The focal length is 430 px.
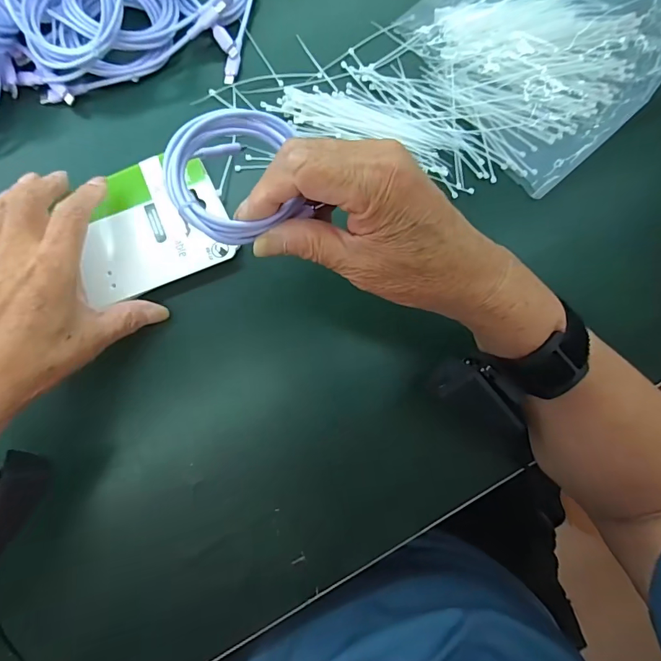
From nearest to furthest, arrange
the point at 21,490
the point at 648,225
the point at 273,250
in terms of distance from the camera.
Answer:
the point at 273,250 < the point at 21,490 < the point at 648,225

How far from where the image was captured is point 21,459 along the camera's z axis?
294mm

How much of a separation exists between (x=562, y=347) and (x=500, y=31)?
0.291 meters

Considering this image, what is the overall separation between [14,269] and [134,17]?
261mm

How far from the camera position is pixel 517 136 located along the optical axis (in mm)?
368

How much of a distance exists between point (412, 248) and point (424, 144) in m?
0.196

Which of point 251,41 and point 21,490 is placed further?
point 251,41

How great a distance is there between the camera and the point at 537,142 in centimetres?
36.6

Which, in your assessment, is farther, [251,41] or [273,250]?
[251,41]

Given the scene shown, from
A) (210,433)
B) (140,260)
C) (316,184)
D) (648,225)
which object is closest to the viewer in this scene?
(316,184)

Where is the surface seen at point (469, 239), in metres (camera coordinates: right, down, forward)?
(0.074, -0.049, 0.227)

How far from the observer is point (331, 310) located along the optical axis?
391mm

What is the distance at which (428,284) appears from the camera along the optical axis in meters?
0.229

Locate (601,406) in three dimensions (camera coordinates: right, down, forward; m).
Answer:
(0.165, 0.045, 0.262)

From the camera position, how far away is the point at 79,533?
34.3 centimetres

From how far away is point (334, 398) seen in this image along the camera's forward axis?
390mm

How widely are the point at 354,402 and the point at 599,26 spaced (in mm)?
395

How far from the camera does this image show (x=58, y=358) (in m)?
0.276

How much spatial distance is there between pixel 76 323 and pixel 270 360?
16.1 centimetres

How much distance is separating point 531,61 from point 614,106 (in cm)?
8.1

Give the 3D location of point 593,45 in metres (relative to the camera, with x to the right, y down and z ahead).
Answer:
(0.234, -0.253, 0.371)

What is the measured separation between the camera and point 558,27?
1.197 ft

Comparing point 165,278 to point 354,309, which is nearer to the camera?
point 165,278
